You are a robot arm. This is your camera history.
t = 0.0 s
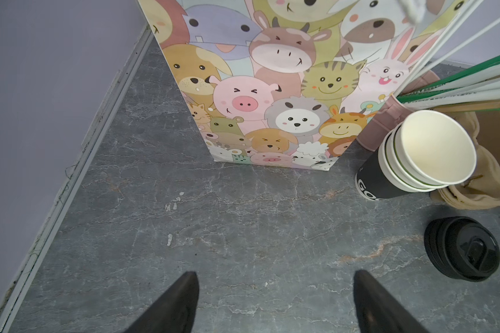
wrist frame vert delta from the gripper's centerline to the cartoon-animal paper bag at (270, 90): 6.8 centimeters up
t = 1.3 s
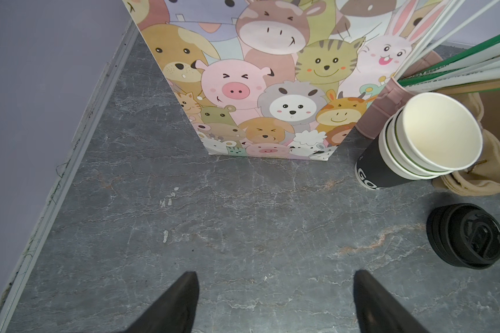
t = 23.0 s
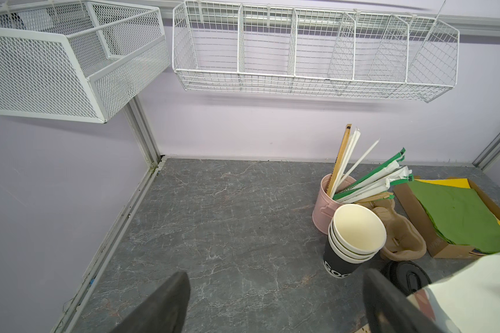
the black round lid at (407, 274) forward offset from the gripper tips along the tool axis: 19.7 centimeters
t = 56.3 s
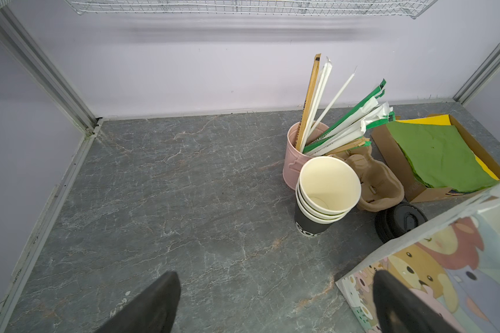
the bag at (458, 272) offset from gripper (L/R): 13.5 centimeters right
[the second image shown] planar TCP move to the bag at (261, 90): 0.8 centimeters left, 6.8 centimeters up
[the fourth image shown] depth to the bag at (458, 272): 14.1 centimeters
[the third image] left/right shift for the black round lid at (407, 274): 27.0 centimeters right
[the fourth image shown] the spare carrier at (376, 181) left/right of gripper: Right
